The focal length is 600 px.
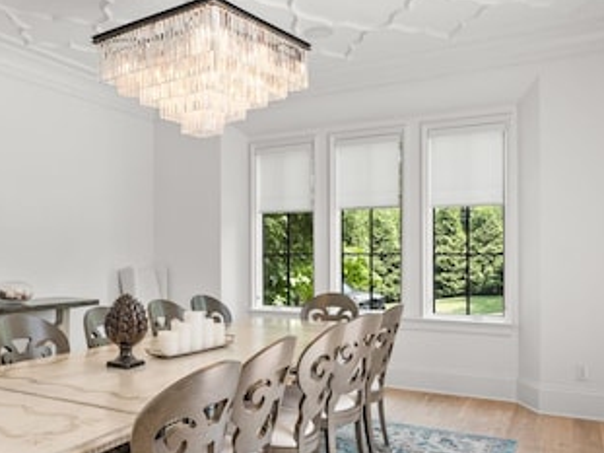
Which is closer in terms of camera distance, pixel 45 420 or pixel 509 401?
pixel 45 420

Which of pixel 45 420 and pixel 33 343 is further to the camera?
pixel 33 343

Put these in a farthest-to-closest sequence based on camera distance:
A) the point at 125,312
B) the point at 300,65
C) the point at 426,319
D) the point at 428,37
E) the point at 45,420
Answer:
the point at 426,319 > the point at 428,37 > the point at 300,65 > the point at 125,312 > the point at 45,420

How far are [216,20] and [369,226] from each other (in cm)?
354

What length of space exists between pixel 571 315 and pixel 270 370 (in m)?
3.48

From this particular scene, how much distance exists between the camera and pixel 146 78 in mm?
2915

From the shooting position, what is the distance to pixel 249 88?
3.02 meters

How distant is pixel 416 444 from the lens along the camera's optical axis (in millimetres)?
3931

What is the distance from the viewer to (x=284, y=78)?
318 cm

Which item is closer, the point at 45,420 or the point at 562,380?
the point at 45,420

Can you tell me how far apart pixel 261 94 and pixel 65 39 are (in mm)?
2111

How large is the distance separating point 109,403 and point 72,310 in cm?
343

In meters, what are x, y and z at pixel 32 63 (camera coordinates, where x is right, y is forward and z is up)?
(-2.19, 4.71, 1.33)

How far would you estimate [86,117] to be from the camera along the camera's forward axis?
543 cm

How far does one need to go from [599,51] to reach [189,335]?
145 inches

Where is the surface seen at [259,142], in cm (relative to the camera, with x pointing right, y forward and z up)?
(-47, 637, 86)

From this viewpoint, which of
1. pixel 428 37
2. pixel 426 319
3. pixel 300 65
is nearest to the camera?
pixel 300 65

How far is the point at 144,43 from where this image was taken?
2.87 meters

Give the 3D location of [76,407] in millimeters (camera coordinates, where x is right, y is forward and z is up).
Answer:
(-743, 1877, -596)

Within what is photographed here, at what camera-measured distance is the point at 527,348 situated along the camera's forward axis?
5128mm

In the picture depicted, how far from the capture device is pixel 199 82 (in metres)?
2.83

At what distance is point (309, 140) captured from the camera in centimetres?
617

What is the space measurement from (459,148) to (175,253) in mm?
2901
